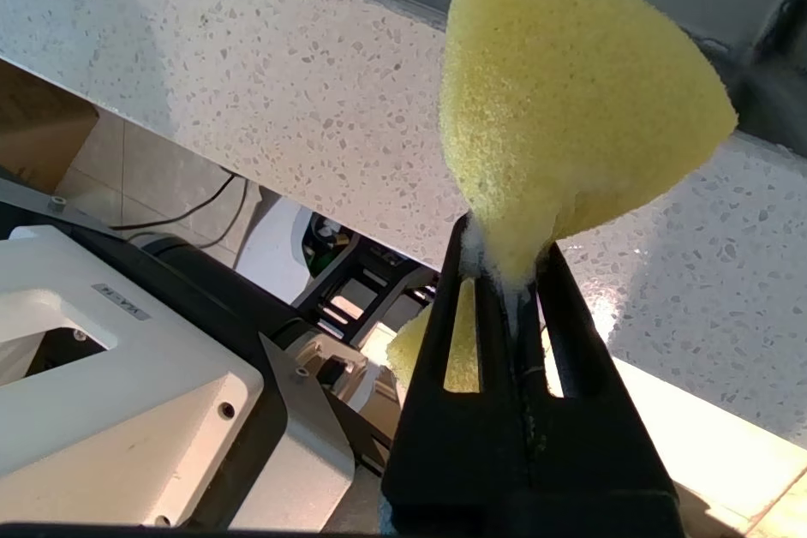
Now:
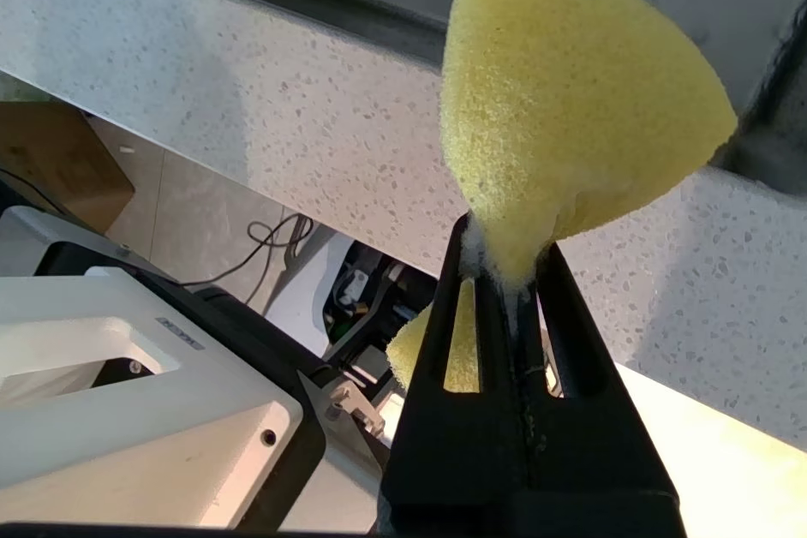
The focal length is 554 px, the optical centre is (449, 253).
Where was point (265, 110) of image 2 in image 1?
[184, 49]
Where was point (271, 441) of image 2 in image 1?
[229, 414]
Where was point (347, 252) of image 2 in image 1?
hidden
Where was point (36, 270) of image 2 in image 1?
out of view
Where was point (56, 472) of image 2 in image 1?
out of view
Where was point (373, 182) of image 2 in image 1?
[319, 139]
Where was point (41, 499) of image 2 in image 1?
out of view
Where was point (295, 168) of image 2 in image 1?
[227, 121]
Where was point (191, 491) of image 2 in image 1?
[143, 474]
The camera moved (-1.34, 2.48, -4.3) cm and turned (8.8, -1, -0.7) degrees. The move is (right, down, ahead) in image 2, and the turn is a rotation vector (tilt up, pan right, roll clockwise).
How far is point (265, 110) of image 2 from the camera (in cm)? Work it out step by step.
Same point in image 1: (184, 49)
Lens distortion: small
Without the rotation = (184, 49) rotated by (-8.8, 1, 0.7) degrees = (209, 139)
Disparity in x = 209 − 265 = -56 px
Pixels from centre = 209 − 449 = -240 px
Depth = (focal length × move right − pixels from centre × move ahead) / disparity = (554 × (-1.34) − (-240) × (-4.3)) / (-56) = (-742.36 − 1032) / (-56) = -1774.36 / (-56) = 31.7 cm
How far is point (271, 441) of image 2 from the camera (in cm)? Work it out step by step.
Same point in image 1: (229, 414)
Lens distortion: small
Without the rotation = (229, 414) rotated by (-8.8, 1, 0.7) degrees = (225, 507)
Disparity in y = 507 − 441 = 66 px
Pixels from centre = 507 − 253 = 254 px
Depth = (focal length × move down − pixels from centre × move ahead) / disparity = (554 × 2.48 − 254 × (-4.3)) / 66 = (1373.92 − (-1092.2)) / 66 = 2466.12 / 66 = 37.4 cm
